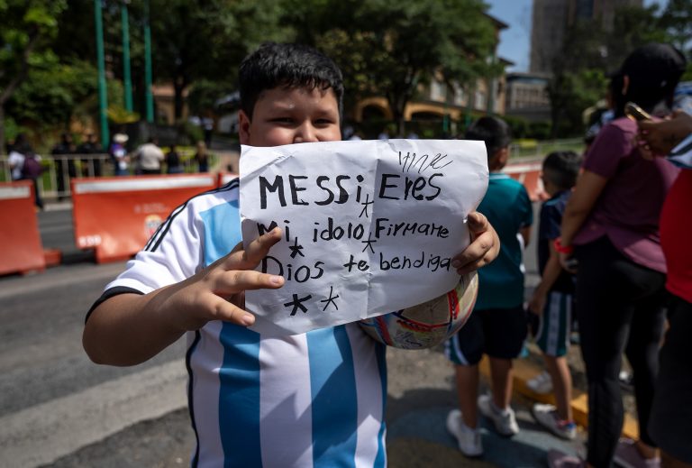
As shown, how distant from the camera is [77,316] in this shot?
4.46 metres

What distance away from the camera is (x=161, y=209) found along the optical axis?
7.42 metres

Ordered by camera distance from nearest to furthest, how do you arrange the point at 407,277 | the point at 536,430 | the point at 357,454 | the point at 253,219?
the point at 253,219, the point at 407,277, the point at 357,454, the point at 536,430

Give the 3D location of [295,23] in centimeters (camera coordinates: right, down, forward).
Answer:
(-316, -1304, 2850)

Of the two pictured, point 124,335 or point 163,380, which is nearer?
point 124,335

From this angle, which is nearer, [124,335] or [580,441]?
[124,335]

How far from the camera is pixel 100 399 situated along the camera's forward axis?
9.91 ft

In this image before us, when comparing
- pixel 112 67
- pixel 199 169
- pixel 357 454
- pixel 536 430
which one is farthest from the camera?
pixel 112 67

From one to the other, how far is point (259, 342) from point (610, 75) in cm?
238

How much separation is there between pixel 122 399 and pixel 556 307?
113 inches

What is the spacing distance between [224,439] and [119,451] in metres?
1.75

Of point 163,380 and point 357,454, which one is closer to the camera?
point 357,454

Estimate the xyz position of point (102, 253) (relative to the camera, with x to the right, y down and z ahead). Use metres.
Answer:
(-3.57, 0.29, 6.72)

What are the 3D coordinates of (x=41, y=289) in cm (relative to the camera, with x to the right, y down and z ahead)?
(-358, 65, 540)

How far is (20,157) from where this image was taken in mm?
11461

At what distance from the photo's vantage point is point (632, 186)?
2.04 metres

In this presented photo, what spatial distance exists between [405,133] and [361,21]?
980 inches

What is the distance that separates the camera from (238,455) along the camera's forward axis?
3.88ft

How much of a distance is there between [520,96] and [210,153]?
5531 centimetres

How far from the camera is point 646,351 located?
7.34 ft

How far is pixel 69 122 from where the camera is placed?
2241cm

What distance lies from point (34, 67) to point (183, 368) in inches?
945

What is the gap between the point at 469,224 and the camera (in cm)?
106
